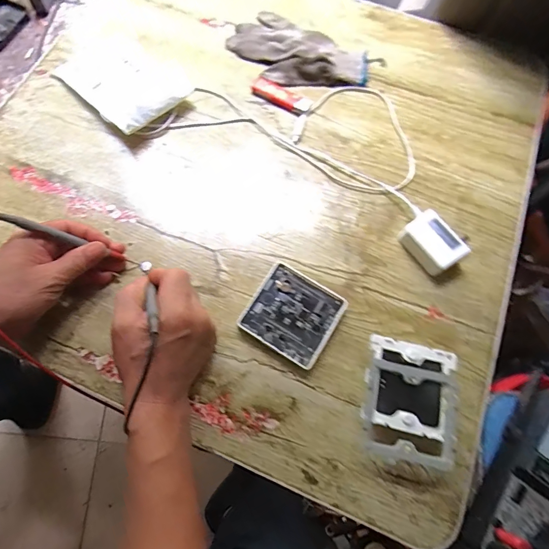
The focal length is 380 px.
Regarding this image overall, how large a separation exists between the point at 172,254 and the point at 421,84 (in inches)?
16.74

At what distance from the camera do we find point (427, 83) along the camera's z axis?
0.565m

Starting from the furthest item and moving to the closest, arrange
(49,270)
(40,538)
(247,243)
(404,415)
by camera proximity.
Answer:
(40,538) > (247,243) > (404,415) > (49,270)

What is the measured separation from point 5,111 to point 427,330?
1.944ft

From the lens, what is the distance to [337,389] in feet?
1.299

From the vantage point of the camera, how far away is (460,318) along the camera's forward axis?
1.444ft

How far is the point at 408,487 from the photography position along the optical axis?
373mm

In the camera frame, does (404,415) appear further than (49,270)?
Yes

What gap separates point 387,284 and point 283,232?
0.430 ft

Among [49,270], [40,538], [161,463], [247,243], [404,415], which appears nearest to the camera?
[161,463]

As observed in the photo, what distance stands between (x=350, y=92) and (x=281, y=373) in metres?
0.390

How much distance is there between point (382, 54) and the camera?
57.7 cm

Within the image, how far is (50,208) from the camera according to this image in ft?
1.402

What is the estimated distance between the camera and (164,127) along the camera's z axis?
483 millimetres

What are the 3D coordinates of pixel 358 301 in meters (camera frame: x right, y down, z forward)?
(0.088, 0.030, 0.430)

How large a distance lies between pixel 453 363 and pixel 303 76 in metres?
0.409

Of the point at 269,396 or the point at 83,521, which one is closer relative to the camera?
the point at 269,396

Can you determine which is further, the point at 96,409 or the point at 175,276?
the point at 96,409

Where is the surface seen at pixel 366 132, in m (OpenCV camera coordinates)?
(0.117, -0.186, 0.520)

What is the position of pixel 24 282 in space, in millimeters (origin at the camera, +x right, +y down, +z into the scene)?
(-225, 8, 316)

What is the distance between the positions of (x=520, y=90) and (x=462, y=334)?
38.0 centimetres

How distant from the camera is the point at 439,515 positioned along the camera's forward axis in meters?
0.367

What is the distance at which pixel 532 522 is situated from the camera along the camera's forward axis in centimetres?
35.1
